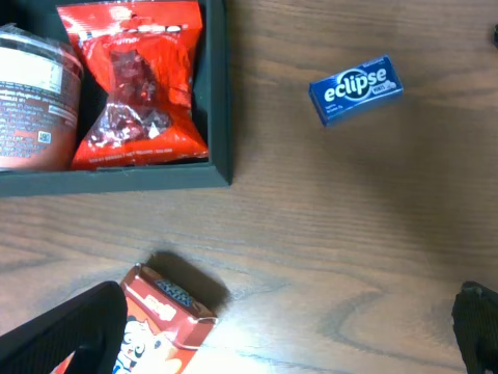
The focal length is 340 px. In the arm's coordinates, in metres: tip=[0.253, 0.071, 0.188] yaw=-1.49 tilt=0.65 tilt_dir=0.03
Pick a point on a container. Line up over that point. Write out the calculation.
Container: pixel (23, 123)
Spot straight below the gripper: (280, 276)
Error right in the picture ≈ -0.183 m
Error up in the picture ≈ 0.106 m
Picture right, in the arm's axes = (cos(yaw), sin(yaw)) = (cos(-1.49), sin(-1.49)) = (0.081, -0.997)
Picture up, in the arm's axes = (-sin(yaw), cos(yaw)) = (0.997, 0.081)
Move = error right * picture right + error up * picture up = -0.183 * (0.081, -0.997) + 0.106 * (0.997, 0.081) = (0.091, 0.191) m
Goal = tip + move = (0.253, 0.071) + (0.091, 0.191) = (0.344, 0.262) m
Distance to move = sqrt(0.091^2 + 0.191^2) = 0.212 m
Lined up before the move (within 0.02 m)? 0.212 >= 0.02, so no
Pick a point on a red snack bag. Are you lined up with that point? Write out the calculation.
Red snack bag: pixel (133, 37)
Spot straight below the gripper: (280, 276)
Error right in the picture ≈ -0.124 m
Error up in the picture ≈ 0.191 m
Picture right, in the arm's axes = (cos(yaw), sin(yaw)) = (cos(-1.49), sin(-1.49)) = (0.081, -0.997)
Picture up, in the arm's axes = (-sin(yaw), cos(yaw)) = (0.997, 0.081)
Move = error right * picture right + error up * picture up = -0.124 * (0.081, -0.997) + 0.191 * (0.997, 0.081) = (0.180, 0.139) m
Goal = tip + move = (0.253, 0.071) + (0.180, 0.139) = (0.433, 0.210) m
Distance to move = sqrt(0.180^2 + 0.139^2) = 0.227 m
Lined up (within 0.02 m)? 0.227 >= 0.02, so no
